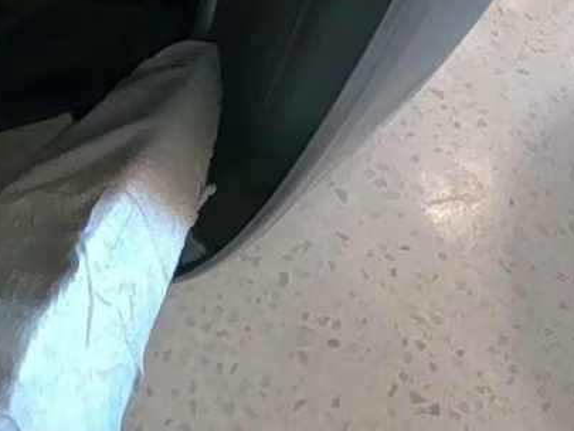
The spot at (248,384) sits 23.1 centimeters from the camera.
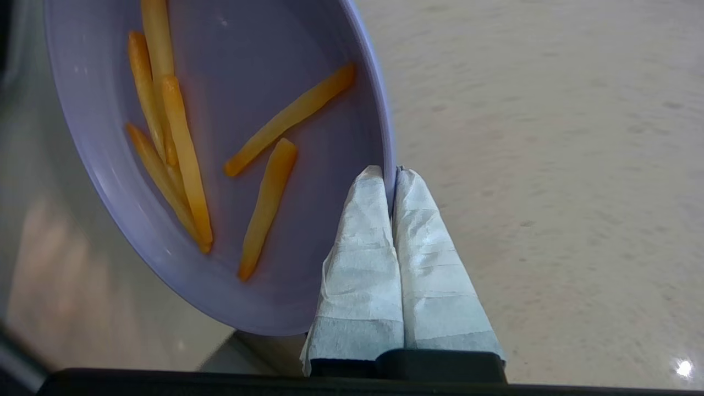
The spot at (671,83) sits 17.6 centimeters from the camera.
